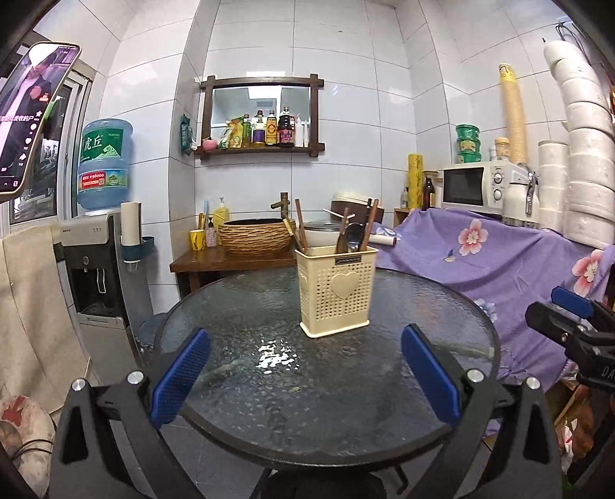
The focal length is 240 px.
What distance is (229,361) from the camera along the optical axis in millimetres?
346

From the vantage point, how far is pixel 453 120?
110.7 cm

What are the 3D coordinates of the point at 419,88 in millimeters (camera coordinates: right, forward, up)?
(814, 1304, 1190)

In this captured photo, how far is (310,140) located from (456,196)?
0.906 meters

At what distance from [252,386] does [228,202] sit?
49.37 inches

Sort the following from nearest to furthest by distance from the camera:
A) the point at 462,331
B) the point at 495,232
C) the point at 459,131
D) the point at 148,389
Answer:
1. the point at 148,389
2. the point at 462,331
3. the point at 495,232
4. the point at 459,131

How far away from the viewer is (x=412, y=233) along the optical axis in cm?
120.6

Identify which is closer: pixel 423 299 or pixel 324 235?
pixel 423 299

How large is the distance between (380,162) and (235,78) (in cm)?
110.9

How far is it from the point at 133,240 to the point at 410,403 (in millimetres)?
983

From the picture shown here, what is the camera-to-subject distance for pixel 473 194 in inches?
36.67

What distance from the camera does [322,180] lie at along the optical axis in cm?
144.6

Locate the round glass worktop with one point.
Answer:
(268, 385)

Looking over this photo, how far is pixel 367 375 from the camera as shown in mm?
311

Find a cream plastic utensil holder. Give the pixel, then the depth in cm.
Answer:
(335, 292), 41.5 cm

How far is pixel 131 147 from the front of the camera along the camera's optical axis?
0.838 m

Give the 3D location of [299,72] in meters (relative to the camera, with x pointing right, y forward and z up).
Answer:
(-0.051, 1.265, 1.185)

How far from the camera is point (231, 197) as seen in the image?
54.02 inches

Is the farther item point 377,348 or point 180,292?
point 180,292
